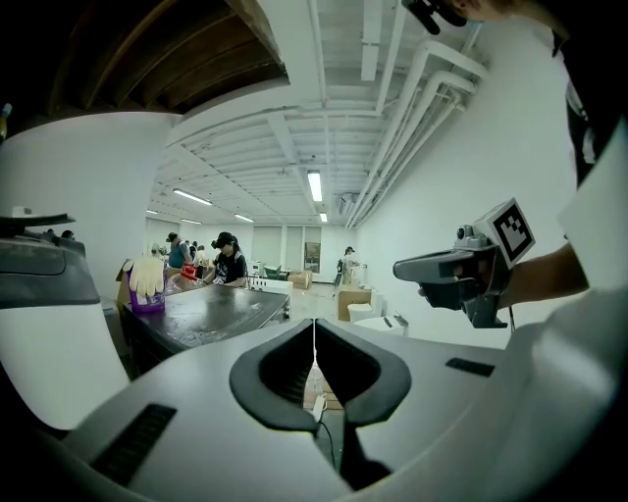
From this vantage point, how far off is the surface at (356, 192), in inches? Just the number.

134.9

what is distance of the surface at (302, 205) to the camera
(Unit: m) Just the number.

4.482

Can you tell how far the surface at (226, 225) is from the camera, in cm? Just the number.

504.0

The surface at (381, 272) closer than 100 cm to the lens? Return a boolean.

false

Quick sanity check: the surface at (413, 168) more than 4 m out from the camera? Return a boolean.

false

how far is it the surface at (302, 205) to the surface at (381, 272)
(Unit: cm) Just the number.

299.0

